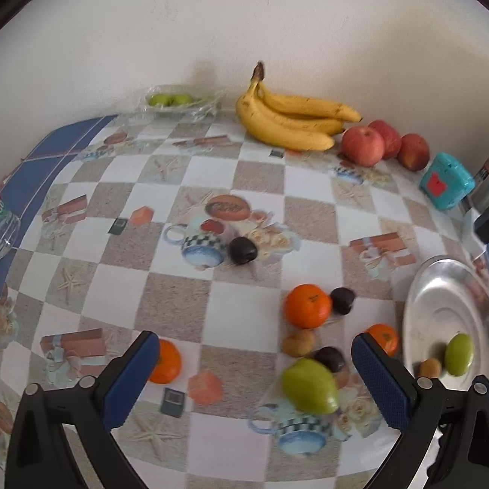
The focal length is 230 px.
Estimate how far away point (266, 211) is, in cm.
26.1
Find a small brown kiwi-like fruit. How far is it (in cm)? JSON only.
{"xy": [298, 343], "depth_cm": 17.6}
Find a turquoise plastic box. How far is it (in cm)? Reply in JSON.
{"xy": [445, 184], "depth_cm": 27.8}
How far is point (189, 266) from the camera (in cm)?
22.2
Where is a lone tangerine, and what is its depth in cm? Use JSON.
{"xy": [165, 361], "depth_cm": 15.3}
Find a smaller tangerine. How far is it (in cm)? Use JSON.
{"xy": [385, 339], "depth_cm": 17.0}
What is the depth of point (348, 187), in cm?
29.6
